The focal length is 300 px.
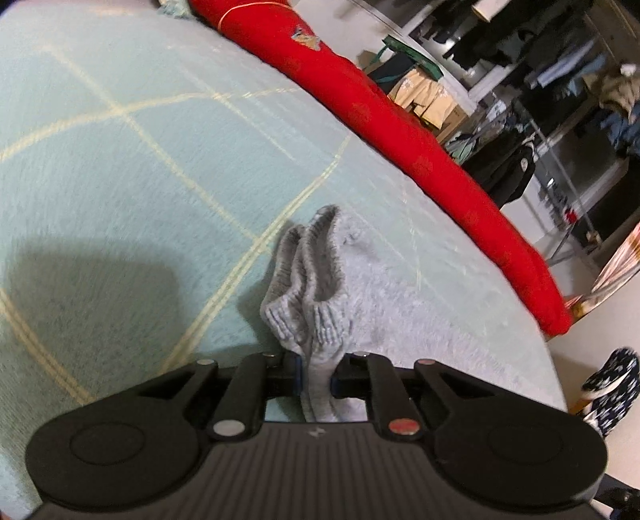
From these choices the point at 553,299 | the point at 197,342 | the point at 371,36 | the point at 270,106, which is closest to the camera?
the point at 197,342

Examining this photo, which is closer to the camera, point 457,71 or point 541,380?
point 541,380

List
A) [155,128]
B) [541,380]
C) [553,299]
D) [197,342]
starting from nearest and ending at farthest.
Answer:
1. [197,342]
2. [155,128]
3. [541,380]
4. [553,299]

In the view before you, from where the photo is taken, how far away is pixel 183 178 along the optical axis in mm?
176

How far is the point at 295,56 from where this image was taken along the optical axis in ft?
1.860

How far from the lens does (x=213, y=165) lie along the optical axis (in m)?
0.204

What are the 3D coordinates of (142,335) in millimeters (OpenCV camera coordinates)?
(-75, 28, 110)

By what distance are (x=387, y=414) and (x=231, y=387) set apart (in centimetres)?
4.3

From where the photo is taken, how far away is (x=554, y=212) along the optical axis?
7.085ft

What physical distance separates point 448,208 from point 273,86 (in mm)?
519

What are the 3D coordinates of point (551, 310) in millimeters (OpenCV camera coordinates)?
(897, 152, 866)

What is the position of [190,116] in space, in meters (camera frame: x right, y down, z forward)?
(-0.113, -0.139, 0.224)

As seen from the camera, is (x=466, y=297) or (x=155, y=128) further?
(x=466, y=297)

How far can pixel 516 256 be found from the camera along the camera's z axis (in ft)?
2.545

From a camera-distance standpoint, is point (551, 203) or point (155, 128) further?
point (551, 203)

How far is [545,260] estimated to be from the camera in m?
2.142

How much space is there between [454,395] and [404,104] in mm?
1858

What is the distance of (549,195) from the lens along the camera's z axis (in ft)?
6.709

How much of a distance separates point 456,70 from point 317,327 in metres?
2.625

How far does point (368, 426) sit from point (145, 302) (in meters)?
0.109

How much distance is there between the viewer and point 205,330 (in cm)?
13.2

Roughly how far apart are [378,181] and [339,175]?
143 millimetres

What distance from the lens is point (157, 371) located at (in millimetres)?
107
